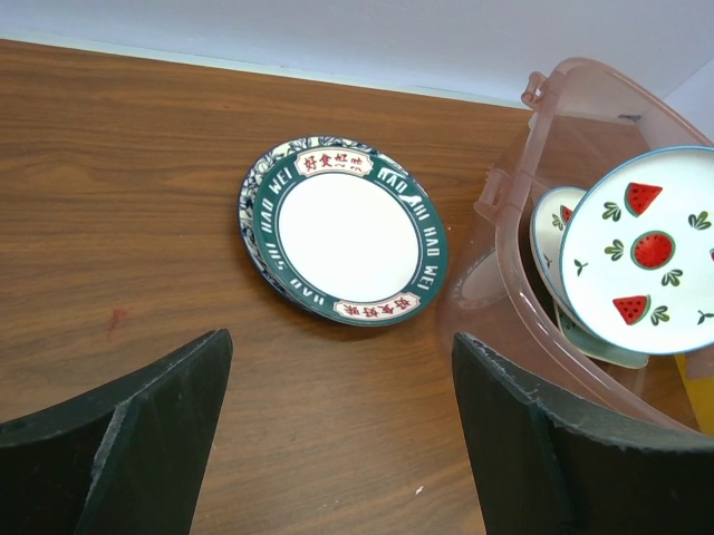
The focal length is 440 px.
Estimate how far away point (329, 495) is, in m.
0.338
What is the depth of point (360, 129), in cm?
53.2
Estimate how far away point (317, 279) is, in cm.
40.4
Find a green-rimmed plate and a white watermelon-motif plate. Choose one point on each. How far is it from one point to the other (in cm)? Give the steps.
Green-rimmed plate: at (350, 236), depth ≈ 44.4 cm
White watermelon-motif plate: at (638, 242), depth ≈ 44.6 cm
Offset in the image plane ≈ 29.8 cm
Depth offset = 44.6 - 44.4 = 0.2 cm
Total distance = √(offset in the image plane² + depth offset²) = √(29.8² + 0.2²) = 29.8 cm
